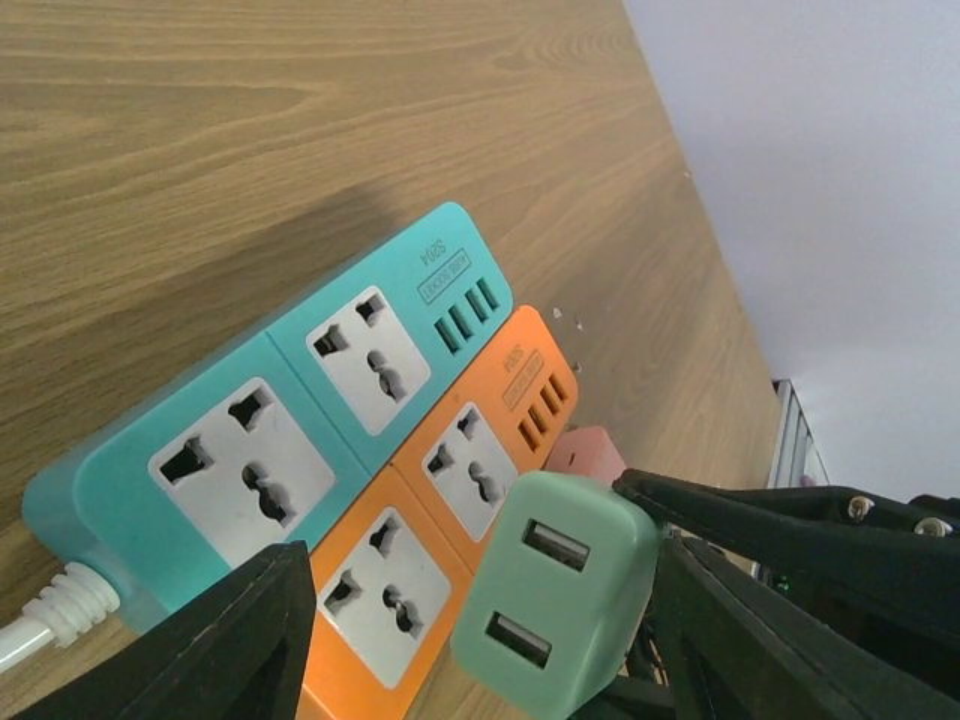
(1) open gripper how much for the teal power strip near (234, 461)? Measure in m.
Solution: 0.050
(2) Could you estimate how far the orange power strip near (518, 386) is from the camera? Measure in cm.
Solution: 21.8
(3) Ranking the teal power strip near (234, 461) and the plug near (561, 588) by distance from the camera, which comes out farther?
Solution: teal power strip
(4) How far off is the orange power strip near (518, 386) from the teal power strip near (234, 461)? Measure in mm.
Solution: 113
